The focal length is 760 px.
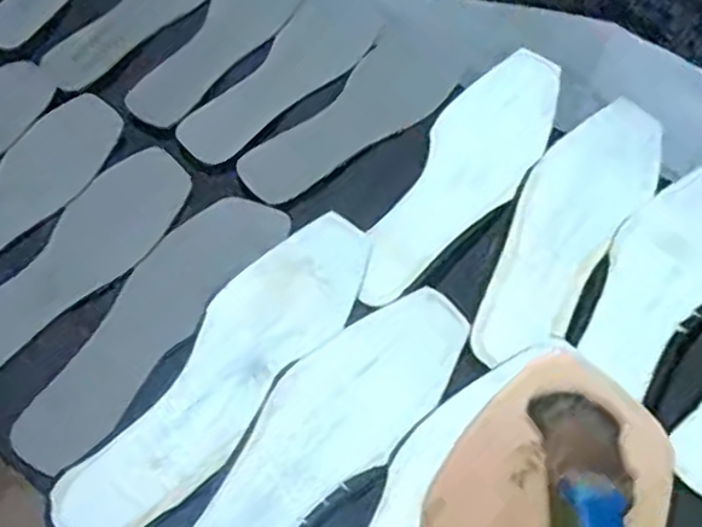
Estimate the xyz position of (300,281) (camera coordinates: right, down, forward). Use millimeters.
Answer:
(-37, 12, 546)

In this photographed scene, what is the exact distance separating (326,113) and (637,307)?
288 millimetres

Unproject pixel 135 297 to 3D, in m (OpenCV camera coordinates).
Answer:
(-0.158, 0.026, 0.548)

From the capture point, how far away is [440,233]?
0.593 meters

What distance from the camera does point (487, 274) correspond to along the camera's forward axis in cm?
58.3

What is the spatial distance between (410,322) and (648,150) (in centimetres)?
25.9

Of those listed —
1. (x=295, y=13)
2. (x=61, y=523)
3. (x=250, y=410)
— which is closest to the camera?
(x=61, y=523)

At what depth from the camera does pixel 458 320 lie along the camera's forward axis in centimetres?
55.8

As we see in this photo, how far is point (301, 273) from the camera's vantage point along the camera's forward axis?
548 mm

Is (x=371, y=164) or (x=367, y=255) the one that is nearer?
(x=367, y=255)

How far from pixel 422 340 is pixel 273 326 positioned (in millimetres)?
103

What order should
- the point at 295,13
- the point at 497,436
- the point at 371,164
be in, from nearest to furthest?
the point at 497,436 → the point at 371,164 → the point at 295,13

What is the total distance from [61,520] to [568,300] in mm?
374

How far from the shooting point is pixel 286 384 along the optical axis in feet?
1.689

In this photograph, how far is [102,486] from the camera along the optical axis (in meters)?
0.470

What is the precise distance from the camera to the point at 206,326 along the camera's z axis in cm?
52.2

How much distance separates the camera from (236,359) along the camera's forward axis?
516mm

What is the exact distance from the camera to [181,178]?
643mm

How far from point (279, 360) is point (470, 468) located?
227 millimetres

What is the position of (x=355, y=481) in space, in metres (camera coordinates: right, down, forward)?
(0.002, 0.134, 0.485)

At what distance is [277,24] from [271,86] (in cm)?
6.8

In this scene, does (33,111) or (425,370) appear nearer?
(425,370)

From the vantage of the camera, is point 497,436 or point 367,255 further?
point 367,255
